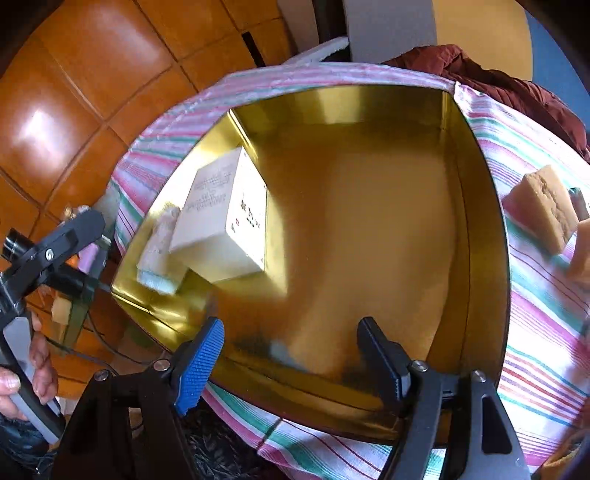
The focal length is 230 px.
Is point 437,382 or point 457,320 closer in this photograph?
point 437,382

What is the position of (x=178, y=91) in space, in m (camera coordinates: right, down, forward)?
(-0.457, -0.684, 0.658)

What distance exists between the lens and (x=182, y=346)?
8.6 cm

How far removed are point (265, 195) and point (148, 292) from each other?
151 millimetres

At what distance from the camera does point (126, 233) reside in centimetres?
29.8

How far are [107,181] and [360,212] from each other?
0.88m

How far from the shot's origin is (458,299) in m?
0.12

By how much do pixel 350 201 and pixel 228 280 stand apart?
119mm

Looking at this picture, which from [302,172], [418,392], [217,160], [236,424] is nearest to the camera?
[418,392]

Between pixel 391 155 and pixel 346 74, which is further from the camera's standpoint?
pixel 346 74

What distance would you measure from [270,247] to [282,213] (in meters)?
0.03

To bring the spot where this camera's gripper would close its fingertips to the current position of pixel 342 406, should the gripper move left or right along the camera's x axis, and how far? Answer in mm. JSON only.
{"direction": "right", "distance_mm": 30}

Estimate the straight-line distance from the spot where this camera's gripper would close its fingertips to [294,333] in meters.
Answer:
0.02

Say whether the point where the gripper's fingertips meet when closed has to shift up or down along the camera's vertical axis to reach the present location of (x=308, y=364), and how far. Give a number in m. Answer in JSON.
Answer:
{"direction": "down", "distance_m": 0.031}

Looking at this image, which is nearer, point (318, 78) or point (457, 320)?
point (457, 320)

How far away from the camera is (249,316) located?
0.16 meters

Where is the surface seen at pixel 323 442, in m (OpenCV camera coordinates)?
(0.021, 0.117, 0.106)

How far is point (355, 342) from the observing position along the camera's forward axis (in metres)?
0.13

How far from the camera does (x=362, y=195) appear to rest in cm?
17.6

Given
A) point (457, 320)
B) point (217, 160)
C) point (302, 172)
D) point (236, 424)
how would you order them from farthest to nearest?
point (302, 172) > point (217, 160) > point (236, 424) > point (457, 320)

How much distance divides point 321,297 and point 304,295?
1.2cm

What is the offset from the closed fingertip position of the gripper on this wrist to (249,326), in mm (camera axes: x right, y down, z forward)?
(-30, 13, 27)

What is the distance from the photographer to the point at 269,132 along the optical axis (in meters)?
0.27

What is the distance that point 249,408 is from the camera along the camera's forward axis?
129mm

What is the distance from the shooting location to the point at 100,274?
304 millimetres

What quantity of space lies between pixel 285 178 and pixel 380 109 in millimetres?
135

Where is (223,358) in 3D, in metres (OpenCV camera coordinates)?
(-0.049, 0.073, 0.149)
